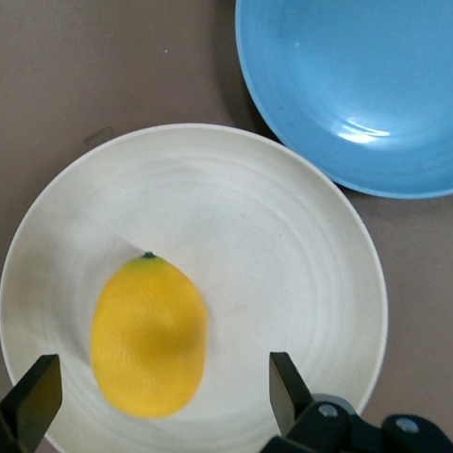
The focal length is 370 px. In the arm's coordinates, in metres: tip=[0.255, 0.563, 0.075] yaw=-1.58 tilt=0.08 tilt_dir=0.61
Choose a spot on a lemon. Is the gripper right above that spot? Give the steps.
Lemon: at (150, 320)
Spot straight below the gripper: (168, 346)
Gap right in the picture ≈ -0.009 m
Gap up in the picture ≈ 0.013 m
Picture right, in the arm's axes = (cos(yaw), sin(yaw)) = (cos(-1.58), sin(-1.58)) = (-0.009, -1.000)
Picture up, in the arm's axes = (-sin(yaw), cos(yaw)) = (1.000, -0.009)
Move = gap right × picture right + gap up × picture up = -0.009 × (-0.009, -1.000) + 0.013 × (1.000, -0.009) = (0.013, 0.009) m
Goal = tip + move = (0.255, 0.563) + (0.013, 0.009) = (0.268, 0.572) m
Length of the move = √(0.013² + 0.009²) = 0.016 m
Lined up (within 0.02 m)? 0.016 < 0.02, so yes
